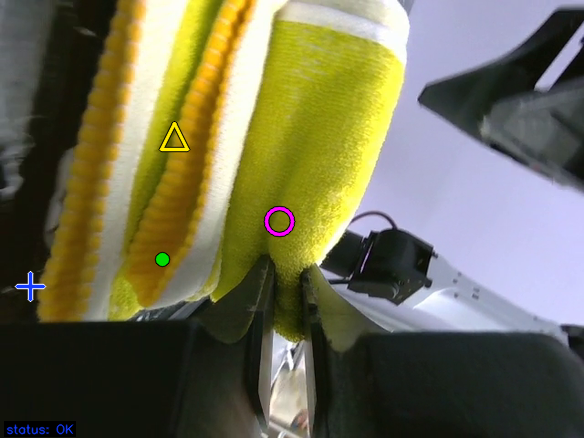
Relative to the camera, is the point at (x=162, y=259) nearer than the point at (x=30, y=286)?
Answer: nope
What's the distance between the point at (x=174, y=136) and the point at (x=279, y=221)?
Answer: I get 45 mm.
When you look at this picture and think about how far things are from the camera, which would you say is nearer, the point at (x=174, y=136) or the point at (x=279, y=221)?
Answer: That would be the point at (x=174, y=136).
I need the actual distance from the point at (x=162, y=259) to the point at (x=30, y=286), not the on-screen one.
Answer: 34 mm or so.
